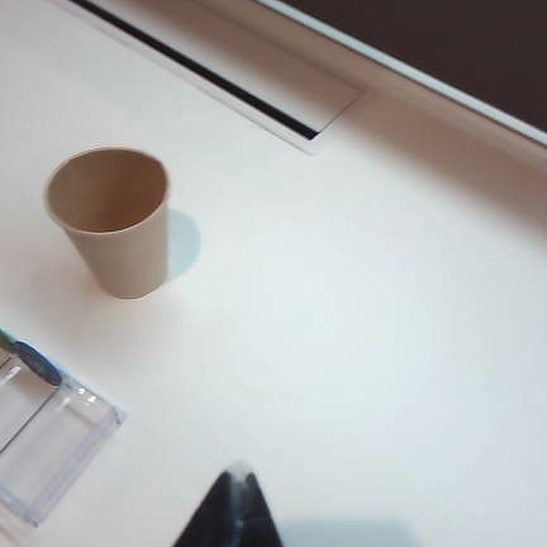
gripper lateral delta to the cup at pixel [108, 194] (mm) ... left: 127
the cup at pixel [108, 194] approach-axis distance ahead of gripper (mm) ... 304
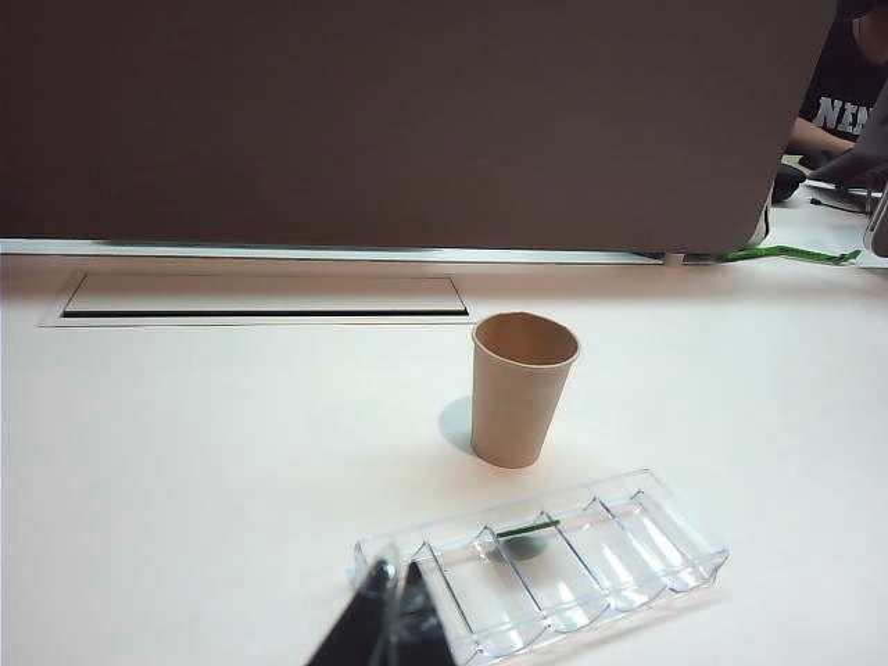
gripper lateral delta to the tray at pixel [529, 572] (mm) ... right: 49
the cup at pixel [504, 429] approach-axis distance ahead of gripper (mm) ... 275
